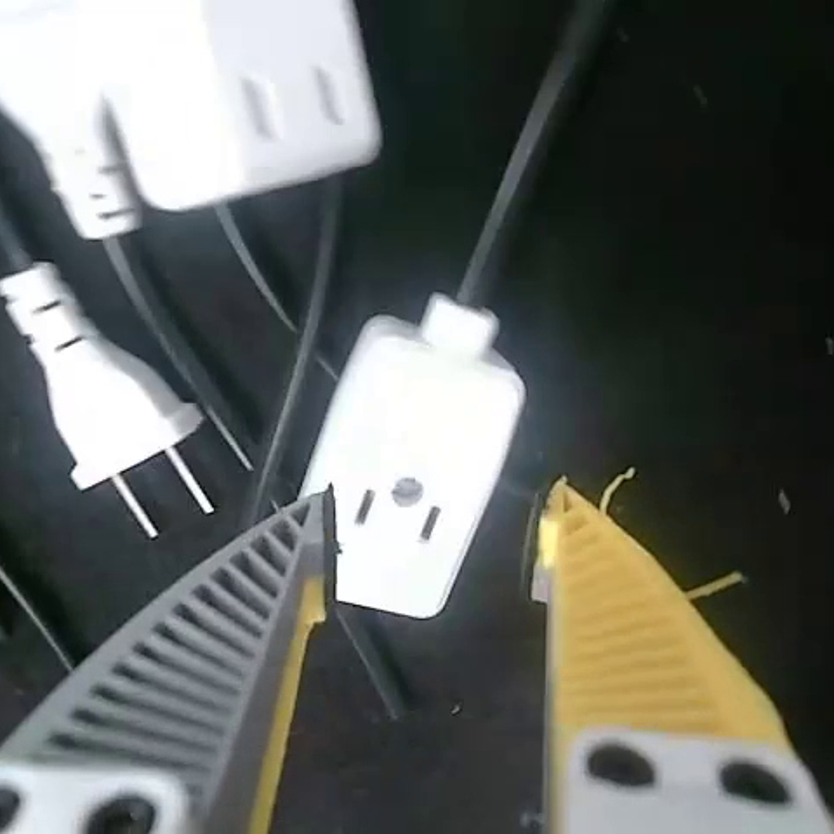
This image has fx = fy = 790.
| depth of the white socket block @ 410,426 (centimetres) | 13.0 |
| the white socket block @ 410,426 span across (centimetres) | 3.2 |
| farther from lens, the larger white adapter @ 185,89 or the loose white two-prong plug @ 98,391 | loose white two-prong plug |
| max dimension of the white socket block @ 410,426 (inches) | 2.2 |
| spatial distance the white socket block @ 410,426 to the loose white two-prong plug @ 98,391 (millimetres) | 56 |
